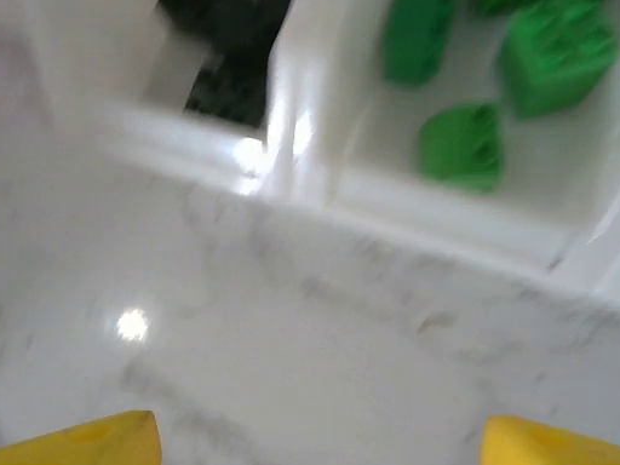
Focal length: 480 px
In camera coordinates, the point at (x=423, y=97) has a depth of 0.233 meters.
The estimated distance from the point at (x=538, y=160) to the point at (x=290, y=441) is 0.170 meters.
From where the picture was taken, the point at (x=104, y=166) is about 0.257 meters away.
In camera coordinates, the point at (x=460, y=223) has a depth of 0.178 meters.
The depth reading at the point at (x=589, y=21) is 0.187 meters.
